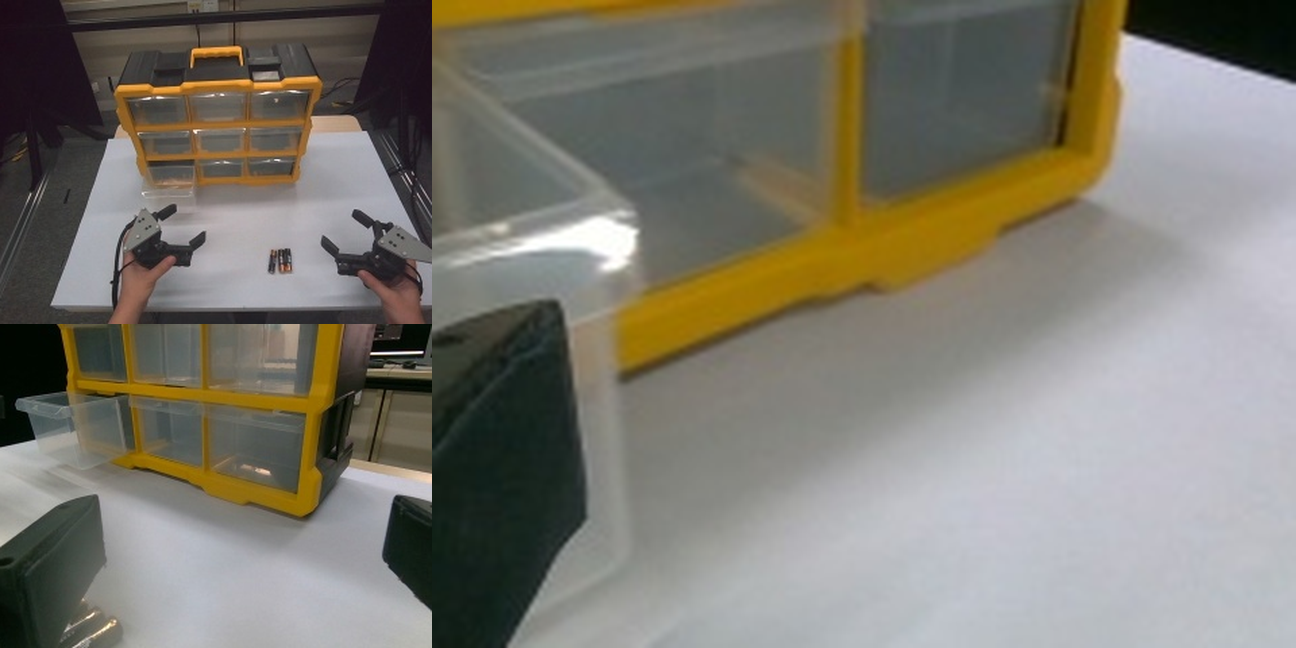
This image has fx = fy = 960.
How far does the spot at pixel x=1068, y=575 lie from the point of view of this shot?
222 millimeters
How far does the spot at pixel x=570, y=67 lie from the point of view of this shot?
220 millimeters
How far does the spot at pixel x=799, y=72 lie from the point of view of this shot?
278 millimeters
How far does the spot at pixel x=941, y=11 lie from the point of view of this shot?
287 millimeters
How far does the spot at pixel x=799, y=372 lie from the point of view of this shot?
285 millimeters
